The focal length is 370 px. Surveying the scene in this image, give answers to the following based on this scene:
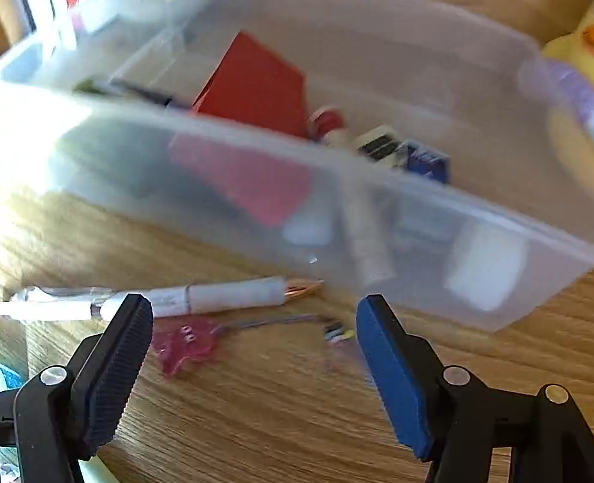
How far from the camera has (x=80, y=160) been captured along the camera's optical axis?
0.132 meters

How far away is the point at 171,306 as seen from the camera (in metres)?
0.136

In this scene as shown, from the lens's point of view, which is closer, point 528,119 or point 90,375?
point 90,375

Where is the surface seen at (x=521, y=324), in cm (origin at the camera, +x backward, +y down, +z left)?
(-15.2, 4.1, -10.9)

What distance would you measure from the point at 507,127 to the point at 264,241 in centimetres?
17.6

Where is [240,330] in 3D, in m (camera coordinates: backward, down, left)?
(-0.143, 0.035, 0.022)

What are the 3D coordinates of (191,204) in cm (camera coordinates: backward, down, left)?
(-13.6, -1.4, 4.0)

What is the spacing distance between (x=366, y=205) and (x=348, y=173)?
0.013m

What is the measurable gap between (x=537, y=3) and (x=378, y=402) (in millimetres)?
309

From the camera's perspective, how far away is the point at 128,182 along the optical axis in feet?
0.446

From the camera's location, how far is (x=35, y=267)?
146 mm

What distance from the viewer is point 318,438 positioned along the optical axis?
0.404 ft

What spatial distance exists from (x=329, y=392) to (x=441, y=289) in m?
0.057

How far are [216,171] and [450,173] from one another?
0.467 feet

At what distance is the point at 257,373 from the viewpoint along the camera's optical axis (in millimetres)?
135

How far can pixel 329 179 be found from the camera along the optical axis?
98 millimetres

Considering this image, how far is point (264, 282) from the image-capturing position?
0.482ft

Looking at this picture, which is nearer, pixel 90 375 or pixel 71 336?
pixel 90 375

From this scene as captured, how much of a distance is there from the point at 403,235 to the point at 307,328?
0.058 meters

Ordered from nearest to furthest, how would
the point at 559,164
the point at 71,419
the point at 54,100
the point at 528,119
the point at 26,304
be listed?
the point at 71,419 → the point at 54,100 → the point at 26,304 → the point at 559,164 → the point at 528,119

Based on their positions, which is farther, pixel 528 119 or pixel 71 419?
pixel 528 119

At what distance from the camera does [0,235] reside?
0.152 metres

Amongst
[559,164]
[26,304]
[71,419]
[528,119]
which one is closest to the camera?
[71,419]
